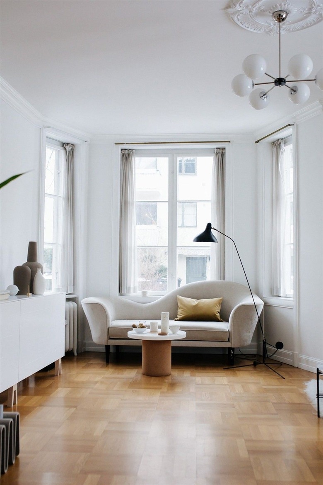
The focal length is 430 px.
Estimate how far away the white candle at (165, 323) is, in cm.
443.8
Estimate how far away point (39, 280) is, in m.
4.129
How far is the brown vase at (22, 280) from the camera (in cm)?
405.1
